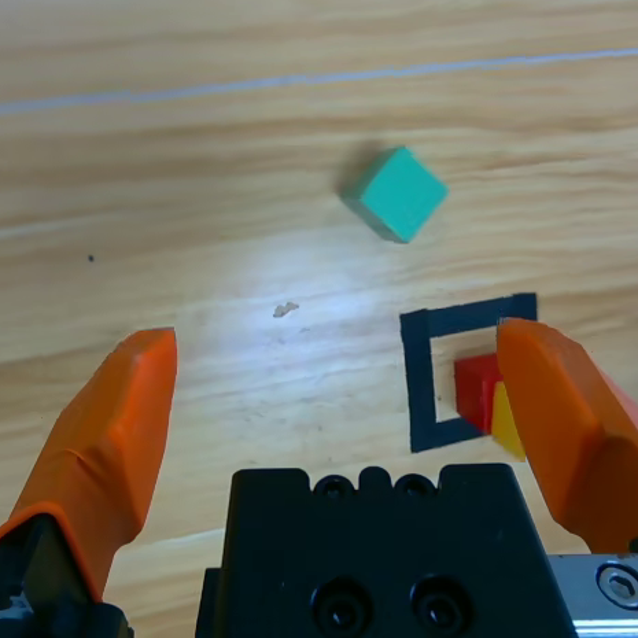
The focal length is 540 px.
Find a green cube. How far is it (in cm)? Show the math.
Position in the image: (398, 191)
Edge pixels: (371, 167), (428, 216)
Size in pixels = √((428 - 371)² + (216 - 167)²) = 75 px
Real size ≈ 4.4 cm
Distance from the camera = focal length · real size / size in pixels = 540 · 4.4 / 75 = 31.7 cm
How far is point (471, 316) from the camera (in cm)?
37.5
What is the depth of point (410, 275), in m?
0.361
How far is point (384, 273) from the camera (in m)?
0.357
